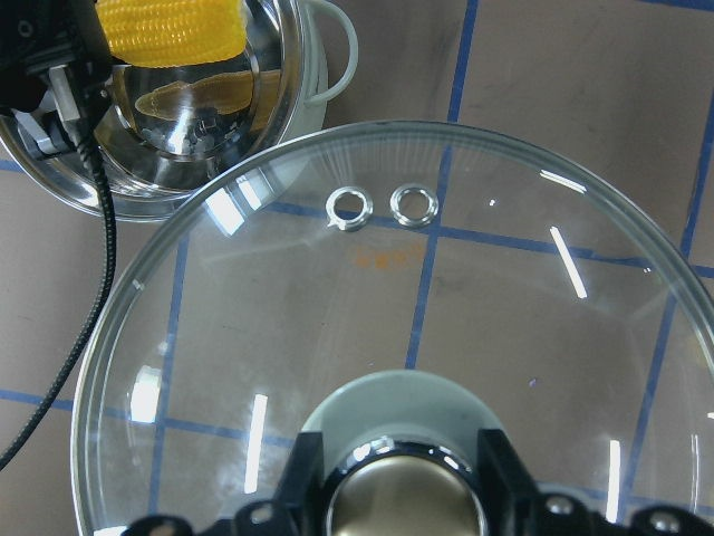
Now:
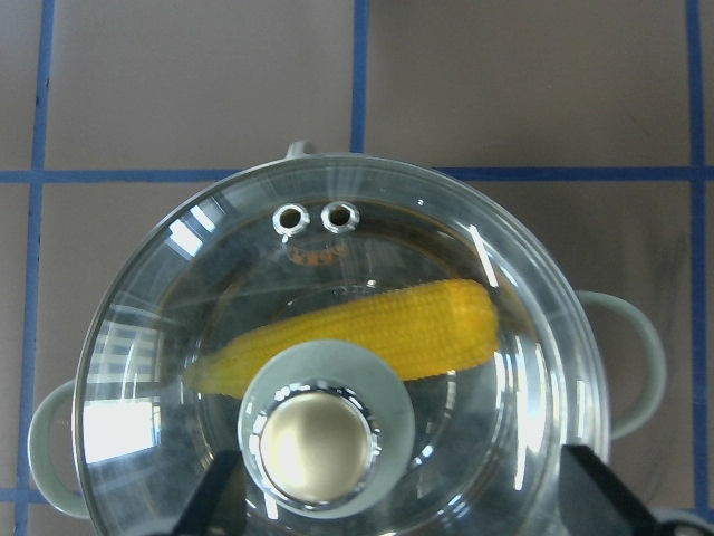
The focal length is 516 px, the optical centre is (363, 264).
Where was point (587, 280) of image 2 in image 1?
[381, 44]
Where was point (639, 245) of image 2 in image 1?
[424, 22]
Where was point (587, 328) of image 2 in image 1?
[304, 19]
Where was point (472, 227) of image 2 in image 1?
out of view
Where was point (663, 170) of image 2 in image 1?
out of view
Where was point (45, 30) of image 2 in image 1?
out of view
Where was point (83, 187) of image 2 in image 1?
out of view
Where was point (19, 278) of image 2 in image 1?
out of view
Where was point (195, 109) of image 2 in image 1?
out of view
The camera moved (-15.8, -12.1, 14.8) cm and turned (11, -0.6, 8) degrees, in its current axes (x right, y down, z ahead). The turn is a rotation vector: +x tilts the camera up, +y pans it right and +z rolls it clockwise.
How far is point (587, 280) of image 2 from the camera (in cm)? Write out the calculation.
Match in image 1: (381, 44)
Lens distortion: small
Corrected for the turn = (381, 44) rotated by (-11, 0.6, -8) degrees = (363, 152)
Disparity in x = 363 - 587 = -224 px
Pixels from centre = 363 - 363 = 0 px
Depth = (focal length * move right - pixels from centre * move ahead) / disparity = (516 * (-15.8) - 0 * 14.8) / (-224) = (-8152.8 - 0) / (-224) = -8152.8 / (-224) = 36.4 cm
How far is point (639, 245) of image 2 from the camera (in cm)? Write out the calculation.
Match in image 1: (424, 22)
Lens distortion: small
Corrected for the turn = (424, 22) rotated by (-11, 0.6, -8) degrees = (400, 128)
Disparity in x = 400 - 639 = -239 px
Pixels from centre = 400 - 363 = 37 px
Depth = (focal length * move right - pixels from centre * move ahead) / disparity = (516 * (-15.8) - 37 * 14.8) / (-239) = (-8152.8 - 547.6) / (-239) = -8700.4 / (-239) = 36.4 cm
